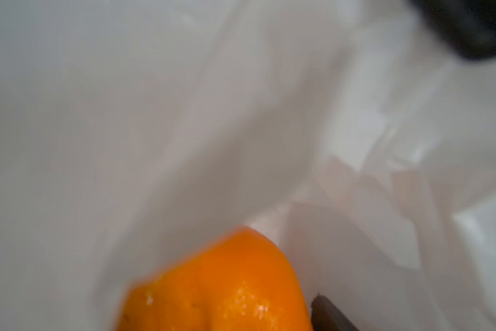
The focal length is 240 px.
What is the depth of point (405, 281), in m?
0.112
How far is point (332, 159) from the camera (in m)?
0.123
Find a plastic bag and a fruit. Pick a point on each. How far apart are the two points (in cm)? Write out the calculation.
Plastic bag: at (106, 110), depth: about 14.4 cm
Fruit: at (216, 330), depth: about 7.1 cm
Offset across the image: about 10.2 cm
Depth offset = 14.4 - 7.1 = 7.3 cm
Straight-line distance = sqrt(offset across the image^2 + depth offset^2) = sqrt(10.2^2 + 7.3^2) = 12.5 cm
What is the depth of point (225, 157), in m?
0.130
